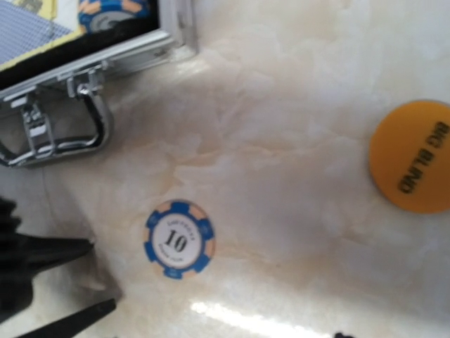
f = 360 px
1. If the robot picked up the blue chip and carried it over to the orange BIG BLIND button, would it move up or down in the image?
Up.
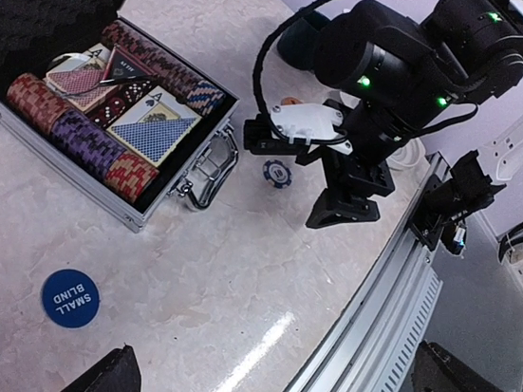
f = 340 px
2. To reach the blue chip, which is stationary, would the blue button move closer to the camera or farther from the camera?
Farther.
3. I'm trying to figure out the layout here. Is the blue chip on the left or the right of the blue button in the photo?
Right.
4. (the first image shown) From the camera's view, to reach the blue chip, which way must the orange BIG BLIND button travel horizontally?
Left.
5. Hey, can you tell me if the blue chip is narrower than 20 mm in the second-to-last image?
No.
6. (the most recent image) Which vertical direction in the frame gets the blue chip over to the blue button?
Down.
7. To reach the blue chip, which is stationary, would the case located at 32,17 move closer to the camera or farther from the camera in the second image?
Farther.
